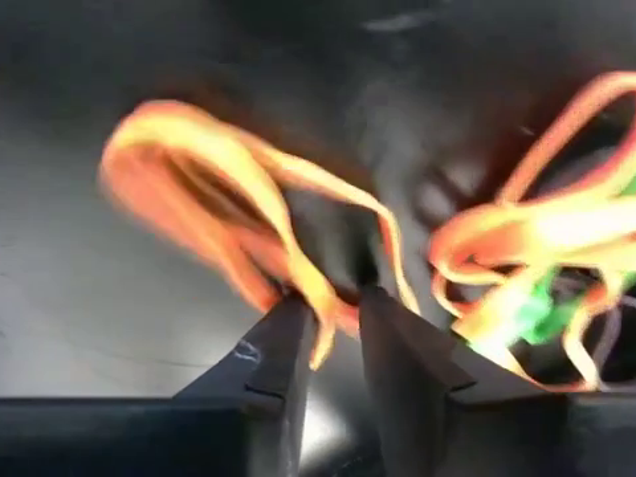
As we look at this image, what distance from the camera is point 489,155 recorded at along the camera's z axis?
9.1 centimetres

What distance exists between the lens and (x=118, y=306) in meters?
0.109

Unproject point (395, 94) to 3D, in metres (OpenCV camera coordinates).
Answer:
(0.014, -0.026, 0.079)

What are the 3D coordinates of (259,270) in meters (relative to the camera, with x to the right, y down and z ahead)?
(-0.014, 0.007, 0.099)

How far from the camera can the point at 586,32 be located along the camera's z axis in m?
0.078

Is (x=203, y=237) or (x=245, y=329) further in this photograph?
(x=245, y=329)

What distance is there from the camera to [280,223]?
0.293 feet

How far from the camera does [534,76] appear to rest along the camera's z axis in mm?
82

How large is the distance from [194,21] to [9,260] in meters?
0.071

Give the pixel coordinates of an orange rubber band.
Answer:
(191, 151)

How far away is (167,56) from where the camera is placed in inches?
2.77

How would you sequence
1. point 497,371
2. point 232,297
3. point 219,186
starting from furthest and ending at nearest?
point 232,297, point 219,186, point 497,371

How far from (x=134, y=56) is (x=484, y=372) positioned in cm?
7.5

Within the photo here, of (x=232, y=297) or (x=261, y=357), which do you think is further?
(x=232, y=297)

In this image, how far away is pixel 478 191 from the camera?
9.6cm

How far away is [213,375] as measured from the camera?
6.3cm

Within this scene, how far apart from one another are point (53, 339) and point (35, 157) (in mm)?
61

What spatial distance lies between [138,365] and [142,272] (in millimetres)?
44
